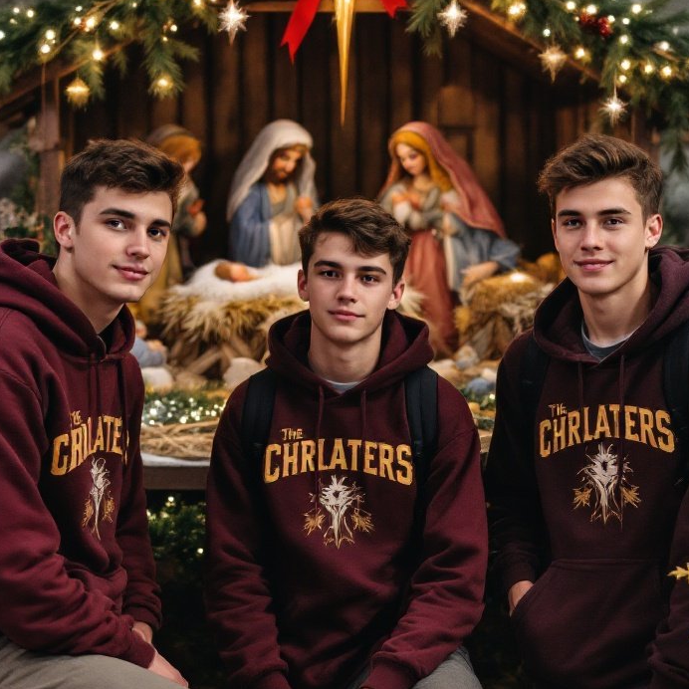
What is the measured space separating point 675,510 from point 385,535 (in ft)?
2.19

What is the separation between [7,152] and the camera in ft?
22.0

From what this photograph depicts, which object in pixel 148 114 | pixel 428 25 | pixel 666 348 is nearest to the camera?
pixel 666 348

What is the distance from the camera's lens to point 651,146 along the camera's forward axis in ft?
15.8

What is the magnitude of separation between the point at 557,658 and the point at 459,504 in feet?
1.34

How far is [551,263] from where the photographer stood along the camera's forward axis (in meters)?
5.29

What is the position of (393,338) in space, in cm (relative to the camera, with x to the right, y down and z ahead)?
(12, -2, 289)

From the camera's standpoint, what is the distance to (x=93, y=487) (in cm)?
258

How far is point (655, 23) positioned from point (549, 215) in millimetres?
1374

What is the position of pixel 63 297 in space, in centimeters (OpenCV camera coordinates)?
(-60, -10, 245)

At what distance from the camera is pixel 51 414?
243cm

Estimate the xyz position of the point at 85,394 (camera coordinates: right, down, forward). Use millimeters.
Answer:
(-579, 112, 2553)

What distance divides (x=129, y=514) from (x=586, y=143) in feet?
4.69

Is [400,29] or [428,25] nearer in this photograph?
[428,25]

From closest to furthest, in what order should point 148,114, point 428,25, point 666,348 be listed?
point 666,348
point 428,25
point 148,114

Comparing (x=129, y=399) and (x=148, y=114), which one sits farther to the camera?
(x=148, y=114)

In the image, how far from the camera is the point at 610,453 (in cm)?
265

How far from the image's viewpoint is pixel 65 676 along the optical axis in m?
2.27

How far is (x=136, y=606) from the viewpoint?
9.01ft

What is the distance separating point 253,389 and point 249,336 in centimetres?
215

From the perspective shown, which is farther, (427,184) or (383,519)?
(427,184)

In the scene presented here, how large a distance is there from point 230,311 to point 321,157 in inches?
50.7

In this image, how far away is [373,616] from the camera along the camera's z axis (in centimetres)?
270
